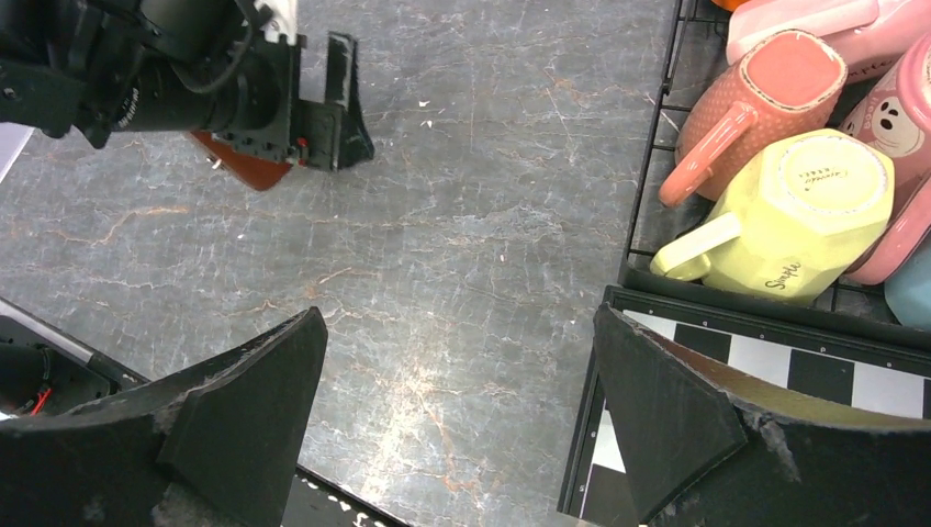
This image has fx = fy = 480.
If the orange mug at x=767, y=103 were pushed directly toward the centre of the photo, which way would it move in the image, left or right?
left

Which way should the gripper move sideways to bump into the orange mug, left or right, from the camera's view?
right

